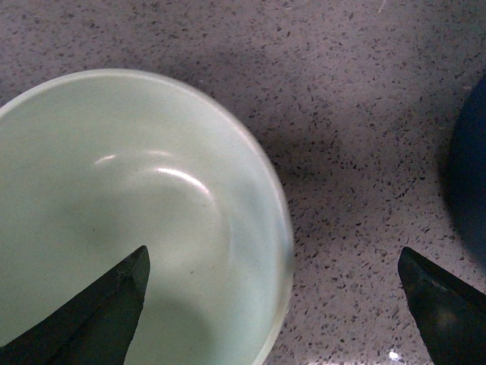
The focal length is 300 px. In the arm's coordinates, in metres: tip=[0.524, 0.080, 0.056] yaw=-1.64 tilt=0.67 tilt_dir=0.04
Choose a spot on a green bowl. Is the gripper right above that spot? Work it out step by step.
Green bowl: at (122, 160)
Where the gripper would land: (267, 253)
Offset right in the image ≈ -0.071 m
Offset up in the image ≈ 0.040 m
Image right, in the arm's axes = (cos(yaw), sin(yaw)) = (cos(-1.64), sin(-1.64)) = (-0.069, -0.998)
Image up, in the arm's axes = (-sin(yaw), cos(yaw)) = (0.998, -0.069)
Move = offset right * image right + offset up * image up = -0.071 * (-0.069, -0.998) + 0.040 * (0.998, -0.069) = (0.045, 0.068) m
Target = tip + move = (0.524, 0.080) + (0.045, 0.068) = (0.569, 0.148) m
Length of the move = sqrt(0.045^2 + 0.068^2) = 0.082 m
Lined up (within 0.02 m)? 0.082 >= 0.02, so no
